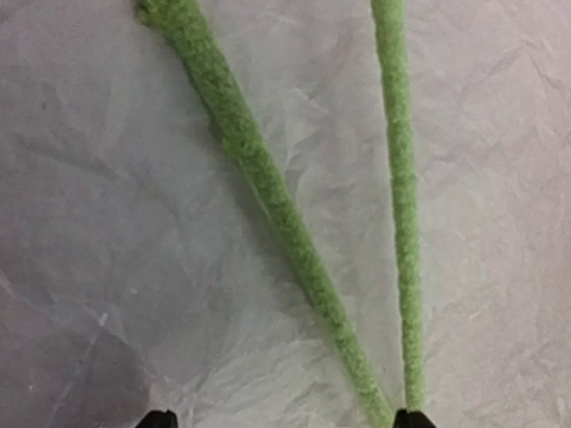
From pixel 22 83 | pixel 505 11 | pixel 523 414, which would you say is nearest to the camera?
pixel 22 83

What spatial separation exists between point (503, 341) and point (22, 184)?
0.601ft

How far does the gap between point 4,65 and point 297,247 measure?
3.13 inches

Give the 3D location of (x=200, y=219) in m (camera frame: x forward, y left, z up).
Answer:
(0.105, 0.019, -0.001)

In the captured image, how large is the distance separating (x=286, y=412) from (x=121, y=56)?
9.9 cm

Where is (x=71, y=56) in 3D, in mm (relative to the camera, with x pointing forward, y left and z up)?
(86, 44, 32)

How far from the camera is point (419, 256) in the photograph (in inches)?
5.73

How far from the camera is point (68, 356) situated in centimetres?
9.0

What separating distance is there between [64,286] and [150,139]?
3.6cm

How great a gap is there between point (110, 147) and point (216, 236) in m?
0.032

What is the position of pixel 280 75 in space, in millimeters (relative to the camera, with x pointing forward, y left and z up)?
(114, 1, 34)

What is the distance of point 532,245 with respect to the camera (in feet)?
0.615

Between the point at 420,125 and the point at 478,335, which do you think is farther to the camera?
the point at 478,335

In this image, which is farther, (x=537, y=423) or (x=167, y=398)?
(x=537, y=423)

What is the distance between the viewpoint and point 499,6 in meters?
0.166

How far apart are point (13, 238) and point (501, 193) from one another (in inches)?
6.41

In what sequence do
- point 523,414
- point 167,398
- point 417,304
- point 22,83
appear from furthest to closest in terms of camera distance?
point 523,414
point 417,304
point 167,398
point 22,83

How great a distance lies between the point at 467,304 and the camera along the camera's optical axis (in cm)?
16.3

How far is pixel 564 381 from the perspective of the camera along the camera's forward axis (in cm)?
21.9

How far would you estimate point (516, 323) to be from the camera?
18.5cm

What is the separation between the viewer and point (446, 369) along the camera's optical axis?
159mm

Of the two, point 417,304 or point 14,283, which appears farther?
point 417,304

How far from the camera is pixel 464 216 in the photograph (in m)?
0.158
